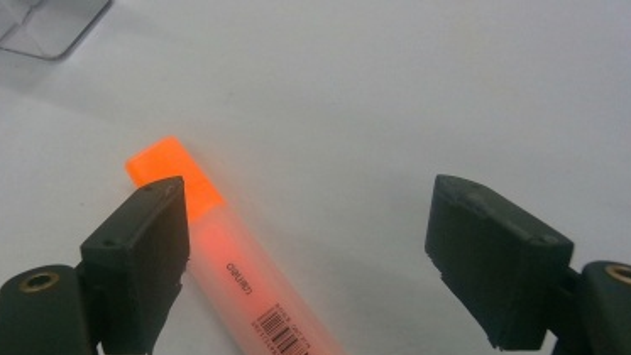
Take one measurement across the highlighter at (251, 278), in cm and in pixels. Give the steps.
True span ≈ 2.5 cm
Edges: (213, 308), (273, 262)
Span in the image = √((273 - 213)² + (308 - 262)²) = 76 px
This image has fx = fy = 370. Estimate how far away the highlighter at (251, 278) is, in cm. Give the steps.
Depth = focal length · true span / span in the image = 370 · 2.5 / 76 = 12.2 cm
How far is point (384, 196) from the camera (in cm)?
14.8
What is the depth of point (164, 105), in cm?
17.7
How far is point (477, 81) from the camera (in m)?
0.174
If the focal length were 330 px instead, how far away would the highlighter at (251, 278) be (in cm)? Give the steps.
Depth = focal length · true span / span in the image = 330 · 2.5 / 76 = 10.9 cm
